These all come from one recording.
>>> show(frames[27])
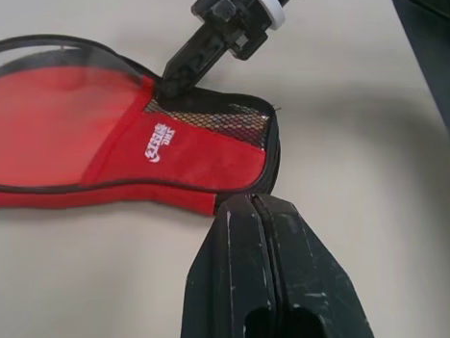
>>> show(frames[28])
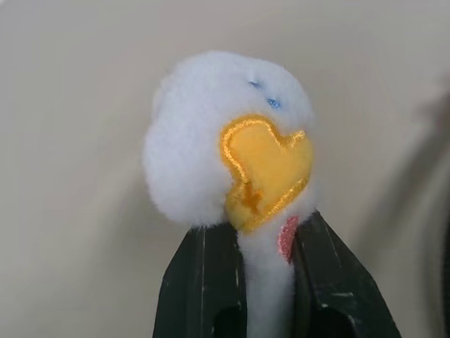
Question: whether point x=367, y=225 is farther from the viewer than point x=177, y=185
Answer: yes

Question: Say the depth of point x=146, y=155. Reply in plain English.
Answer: Roughly 7.7cm from the viewpoint.

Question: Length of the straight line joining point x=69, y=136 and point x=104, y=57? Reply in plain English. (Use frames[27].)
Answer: It comes to 9.4cm.

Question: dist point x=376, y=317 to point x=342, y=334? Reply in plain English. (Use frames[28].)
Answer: roughly 0.6cm

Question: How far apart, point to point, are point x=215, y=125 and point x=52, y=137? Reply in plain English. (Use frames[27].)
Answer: Best guess: 12.3cm.

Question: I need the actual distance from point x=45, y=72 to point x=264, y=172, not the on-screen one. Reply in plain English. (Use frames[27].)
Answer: Somewhere around 21.4cm.

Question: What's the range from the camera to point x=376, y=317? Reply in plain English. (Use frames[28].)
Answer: 6.3cm, roughly.

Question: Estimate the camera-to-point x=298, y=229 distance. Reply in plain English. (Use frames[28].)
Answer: 7.5cm.

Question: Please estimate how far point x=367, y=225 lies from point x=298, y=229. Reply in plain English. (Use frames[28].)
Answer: Straight line: 7.2cm.

